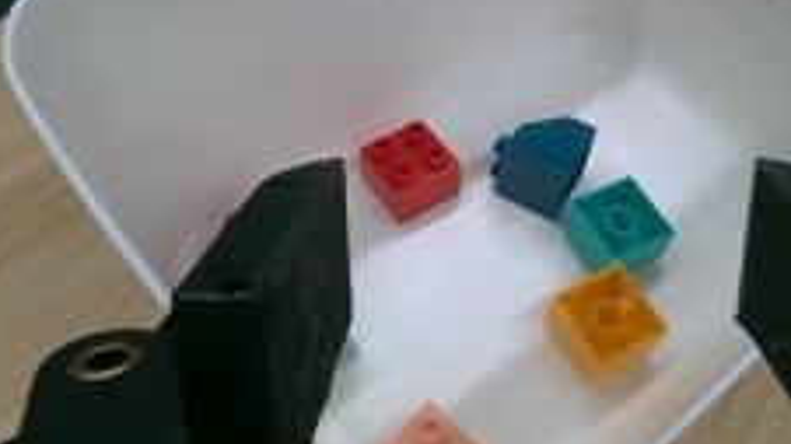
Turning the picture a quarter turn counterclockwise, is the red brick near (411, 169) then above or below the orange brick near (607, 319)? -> below
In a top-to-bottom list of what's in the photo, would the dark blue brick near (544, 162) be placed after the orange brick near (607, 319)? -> no
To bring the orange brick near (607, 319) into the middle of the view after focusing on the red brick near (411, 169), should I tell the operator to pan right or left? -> right
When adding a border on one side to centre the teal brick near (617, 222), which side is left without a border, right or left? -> left
